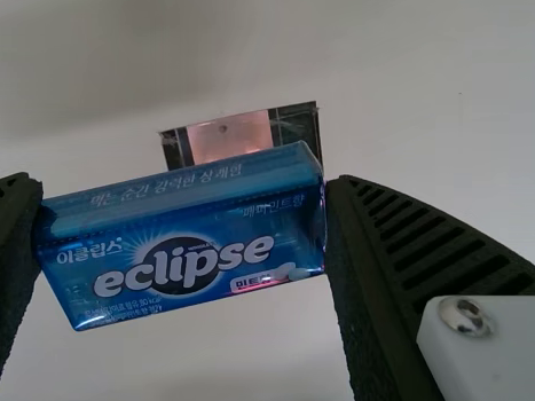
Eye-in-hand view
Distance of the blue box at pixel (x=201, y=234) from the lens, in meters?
Estimated at 0.114 m.

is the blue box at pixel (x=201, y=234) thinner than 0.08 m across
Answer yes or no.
yes

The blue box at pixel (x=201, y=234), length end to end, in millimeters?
Looks like 73 mm.

